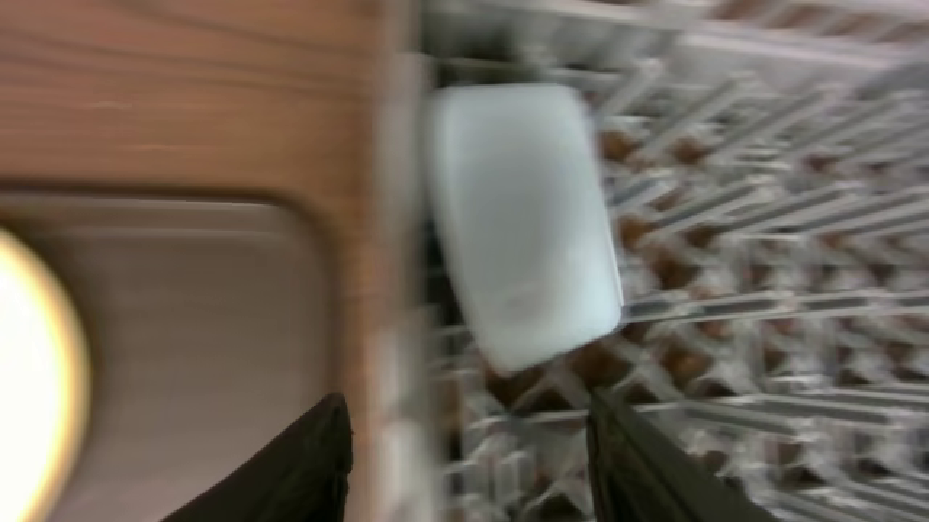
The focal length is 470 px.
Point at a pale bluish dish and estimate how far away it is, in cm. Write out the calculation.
Location: (524, 218)
Edge pixels: (493, 85), (552, 357)
Size in pixels = √((552 - 493)² + (357 - 85)²) = 278 px
True size ≈ 10.7 cm
Depth = focal length × true size / size in pixels = 470 × 10.7 / 278 = 18.1 cm
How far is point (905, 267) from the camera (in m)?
0.325
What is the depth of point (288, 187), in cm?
25.3
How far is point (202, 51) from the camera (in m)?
0.257
